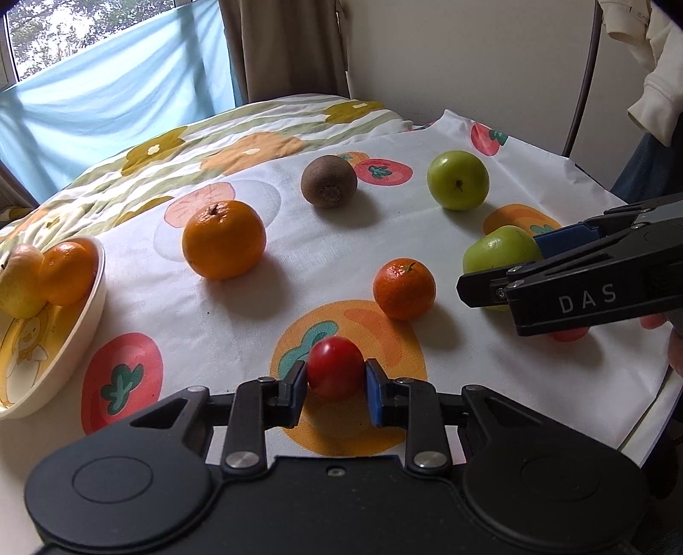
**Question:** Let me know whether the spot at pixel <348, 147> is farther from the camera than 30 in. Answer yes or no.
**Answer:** No

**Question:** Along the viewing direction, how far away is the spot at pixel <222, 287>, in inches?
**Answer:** Close to 8.6 in.

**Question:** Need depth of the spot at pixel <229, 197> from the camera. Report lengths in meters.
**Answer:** Close to 0.302 m.

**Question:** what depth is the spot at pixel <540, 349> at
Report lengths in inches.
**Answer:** Roughly 6.6 in.

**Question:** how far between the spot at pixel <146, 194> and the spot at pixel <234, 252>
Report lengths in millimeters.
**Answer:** Roughly 704 mm in a straight line.

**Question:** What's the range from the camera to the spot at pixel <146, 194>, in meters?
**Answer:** That's 0.703 m.

